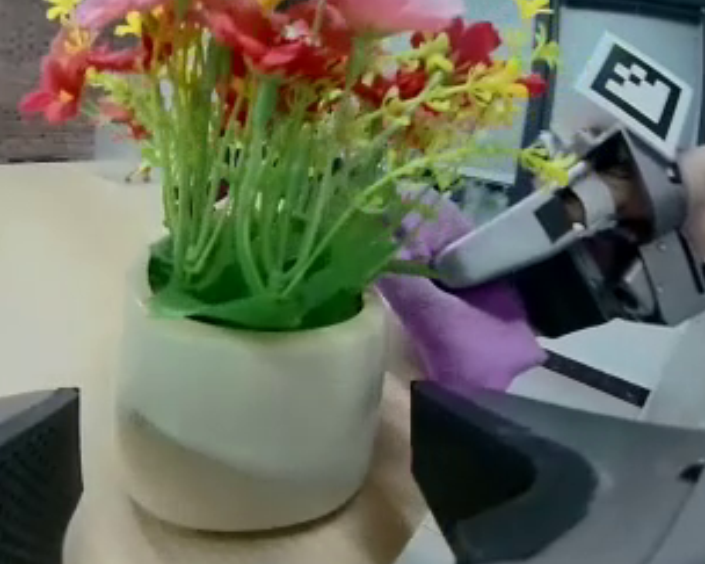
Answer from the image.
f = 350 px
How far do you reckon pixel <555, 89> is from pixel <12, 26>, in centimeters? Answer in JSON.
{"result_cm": 438.3}
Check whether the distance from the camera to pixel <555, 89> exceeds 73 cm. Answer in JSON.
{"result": true}
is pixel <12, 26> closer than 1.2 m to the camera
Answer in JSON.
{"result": false}
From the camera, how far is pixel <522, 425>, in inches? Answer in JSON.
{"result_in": 4.4}
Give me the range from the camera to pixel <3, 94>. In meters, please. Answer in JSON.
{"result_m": 1.864}
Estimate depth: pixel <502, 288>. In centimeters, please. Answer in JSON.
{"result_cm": 20.2}
